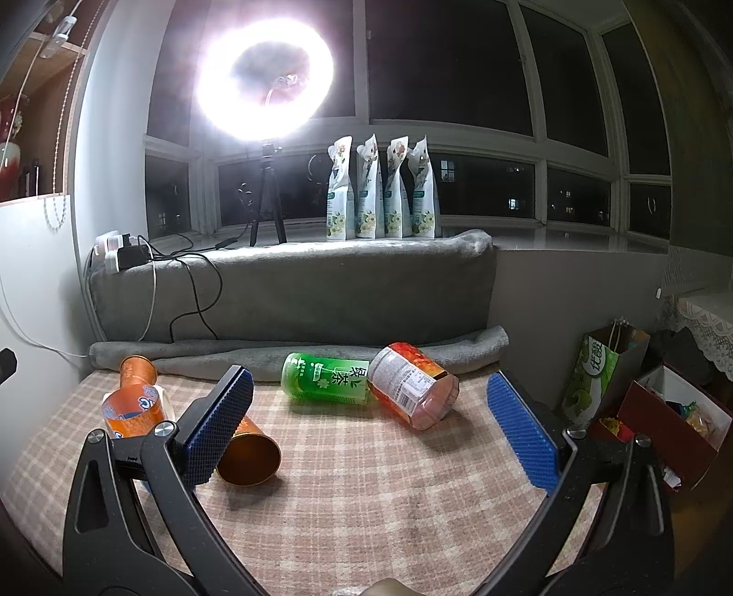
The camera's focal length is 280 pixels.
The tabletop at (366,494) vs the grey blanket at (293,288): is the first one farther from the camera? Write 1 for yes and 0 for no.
0

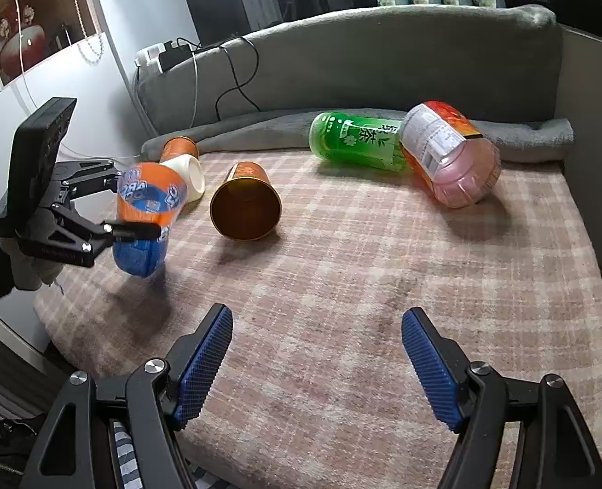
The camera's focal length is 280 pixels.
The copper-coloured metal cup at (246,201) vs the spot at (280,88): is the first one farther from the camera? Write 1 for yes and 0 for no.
0

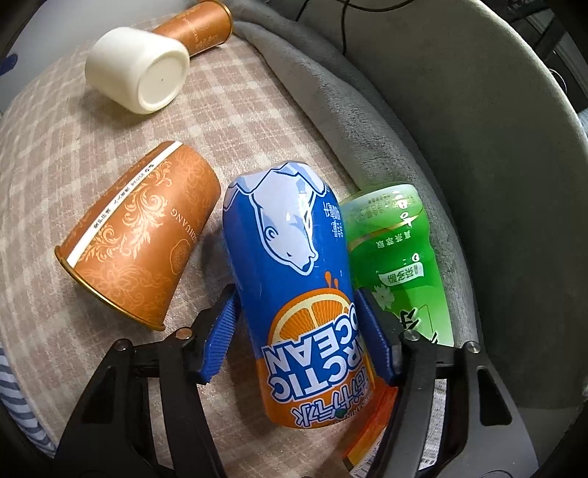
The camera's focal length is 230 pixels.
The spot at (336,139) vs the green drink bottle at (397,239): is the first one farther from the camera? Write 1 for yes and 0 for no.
1

